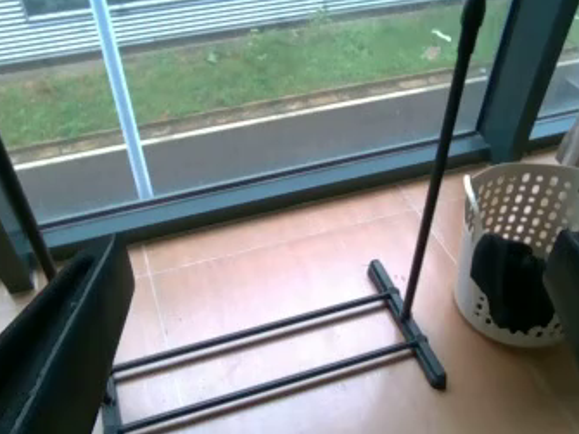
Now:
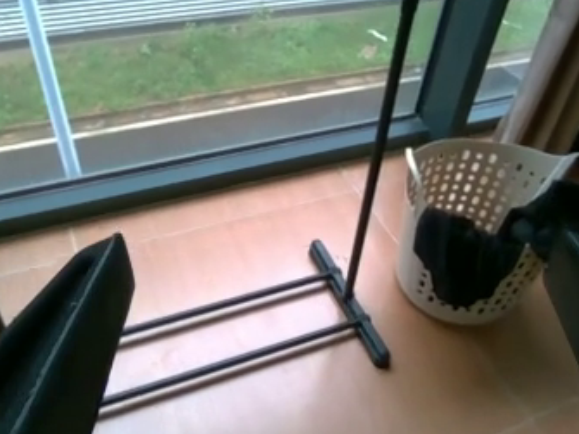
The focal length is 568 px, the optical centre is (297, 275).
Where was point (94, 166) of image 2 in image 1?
[164, 185]
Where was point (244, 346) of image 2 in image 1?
[305, 364]
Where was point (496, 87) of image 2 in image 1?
[562, 100]
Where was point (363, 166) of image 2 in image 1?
[423, 185]
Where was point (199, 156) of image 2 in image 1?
[263, 172]
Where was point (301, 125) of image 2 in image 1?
[363, 140]
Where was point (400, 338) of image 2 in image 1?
[457, 359]
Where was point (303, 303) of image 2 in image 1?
[362, 322]
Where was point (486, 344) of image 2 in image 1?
[543, 367]
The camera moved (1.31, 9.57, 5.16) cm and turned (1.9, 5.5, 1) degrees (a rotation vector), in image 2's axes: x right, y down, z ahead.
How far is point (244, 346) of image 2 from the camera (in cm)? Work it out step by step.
In image 1: (305, 364)
Lens distortion: small
Without the rotation = (305, 364) rotated by (-1.9, -5.5, -1) degrees = (252, 384)
Disparity in y = 384 − 346 = 38 px
Pixels from centre = 384 − 275 = 109 px
Depth = (focal length × move down − pixels from centre × move ahead) / disparity = (568 × 9.57 − 109 × 5.16) / 38 = (5435.76 − 562.44) / 38 = 4873.32 / 38 = 128.2 cm
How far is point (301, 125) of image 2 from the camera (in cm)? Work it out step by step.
In image 1: (363, 140)
Lens distortion: small
Without the rotation = (363, 140) rotated by (-1.9, -5.5, -1) degrees = (306, 160)
Disparity in y = 160 − 125 = 35 px
Pixels from centre = 160 − 275 = -115 px
Depth = (focal length × move down − pixels from centre × move ahead) / disparity = (568 × 9.57 − (-115) × 5.16) / 35 = (5435.76 − (-593.4)) / 35 = 6029.16 / 35 = 172.3 cm
